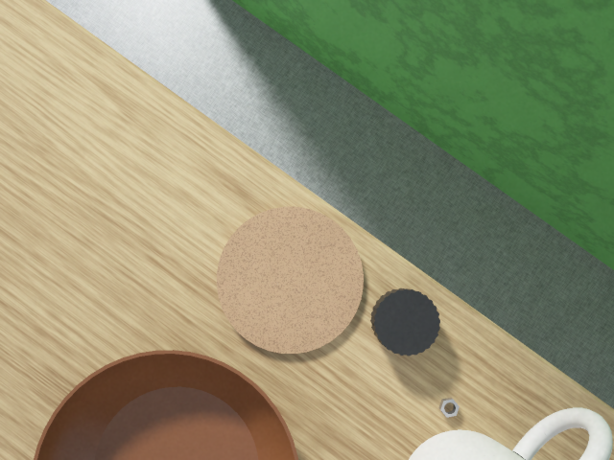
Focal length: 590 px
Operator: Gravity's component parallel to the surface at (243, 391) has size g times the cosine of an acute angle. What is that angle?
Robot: about 43°
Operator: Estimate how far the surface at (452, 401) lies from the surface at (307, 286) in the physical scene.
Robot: about 107 millimeters
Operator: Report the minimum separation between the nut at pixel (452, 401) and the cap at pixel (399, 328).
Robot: about 33 millimeters
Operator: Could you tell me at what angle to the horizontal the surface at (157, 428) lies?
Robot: about 0°
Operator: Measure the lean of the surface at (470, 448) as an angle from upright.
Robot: about 2°
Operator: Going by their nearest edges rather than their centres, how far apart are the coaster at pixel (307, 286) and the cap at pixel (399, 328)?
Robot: about 9 millimeters
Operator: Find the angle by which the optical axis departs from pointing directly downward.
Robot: about 4°
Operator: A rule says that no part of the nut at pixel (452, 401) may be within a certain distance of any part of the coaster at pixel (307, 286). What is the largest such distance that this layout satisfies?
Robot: about 70 millimeters
